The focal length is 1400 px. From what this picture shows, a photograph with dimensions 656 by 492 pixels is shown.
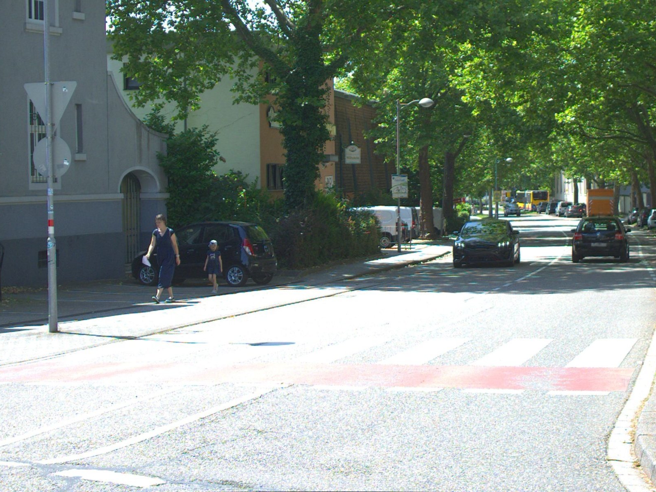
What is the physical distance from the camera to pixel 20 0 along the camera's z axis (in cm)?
3189

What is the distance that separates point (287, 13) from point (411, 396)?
32.4 meters

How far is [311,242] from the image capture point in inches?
1446

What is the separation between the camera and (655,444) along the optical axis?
8883 mm

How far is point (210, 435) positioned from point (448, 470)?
2.17 m

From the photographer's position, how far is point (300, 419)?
1078 cm

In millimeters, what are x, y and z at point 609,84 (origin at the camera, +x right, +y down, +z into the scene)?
(9578, -5446, 47804)

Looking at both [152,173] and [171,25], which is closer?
[152,173]

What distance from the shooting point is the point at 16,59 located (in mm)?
31711

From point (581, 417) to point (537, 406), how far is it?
0.54 meters

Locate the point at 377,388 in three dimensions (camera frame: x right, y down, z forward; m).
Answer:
(0.44, 1.27, 12.53)

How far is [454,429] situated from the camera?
10.1m

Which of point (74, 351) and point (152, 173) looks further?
point (152, 173)

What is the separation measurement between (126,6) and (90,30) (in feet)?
14.0

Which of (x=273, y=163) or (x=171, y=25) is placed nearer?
(x=171, y=25)

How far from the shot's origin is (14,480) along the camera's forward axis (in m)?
8.60

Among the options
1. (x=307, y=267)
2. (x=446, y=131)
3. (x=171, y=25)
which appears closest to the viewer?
(x=307, y=267)

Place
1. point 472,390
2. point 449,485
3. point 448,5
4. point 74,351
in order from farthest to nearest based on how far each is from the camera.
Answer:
1. point 448,5
2. point 74,351
3. point 472,390
4. point 449,485

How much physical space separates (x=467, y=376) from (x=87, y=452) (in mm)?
4998

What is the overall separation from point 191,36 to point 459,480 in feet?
111

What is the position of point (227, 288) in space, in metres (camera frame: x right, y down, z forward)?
(-2.19, 0.91, 30.53)

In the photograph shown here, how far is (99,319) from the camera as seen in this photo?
75.7ft

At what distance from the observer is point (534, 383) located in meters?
12.8
